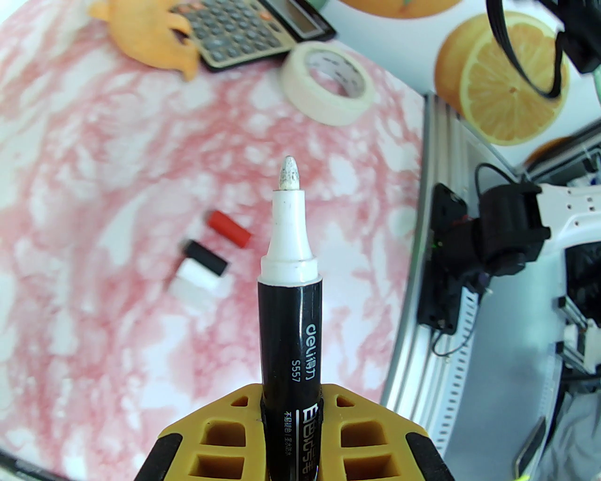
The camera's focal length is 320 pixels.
By my estimate, the calculator located at (244, 28) is 31.9 cm from the camera.
The black pen located at (291, 329) appears at a camera distance of 6.6 cm.
In the depth comparison of the spot at (547, 132) and the spot at (109, 70), the closer one is the spot at (109, 70).
